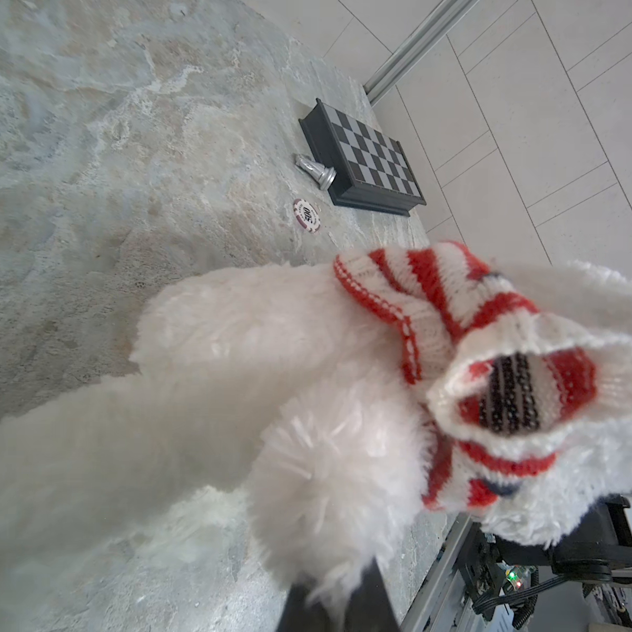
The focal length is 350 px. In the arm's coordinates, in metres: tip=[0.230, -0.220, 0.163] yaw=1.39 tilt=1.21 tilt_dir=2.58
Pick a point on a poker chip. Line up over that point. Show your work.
Poker chip: pixel (306, 214)
Where the gripper would land: (333, 540)
Error right in the picture ≈ 0.096 m (as if seen from straight overhead; perspective puts the point's pixel left of the landing spot)
Error up in the picture ≈ 0.335 m
Picture right, in the arm's axes = (cos(yaw), sin(yaw)) = (cos(1.39), sin(1.39)) = (0.180, 0.984)
Picture up, in the arm's axes = (-sin(yaw), cos(yaw)) = (-0.984, 0.180)
Move = error right · picture right + error up · picture up = 0.096 · (0.180, 0.984) + 0.335 · (-0.984, 0.180) = (-0.312, 0.155) m
Goal = tip + move = (0.230, -0.220) + (-0.312, 0.155) = (-0.082, -0.065) m
Length of the move = √((-0.312)² + 0.155²) = 0.348 m
Lined up before the move (within 0.02 m)? 0.348 ≥ 0.02, so no
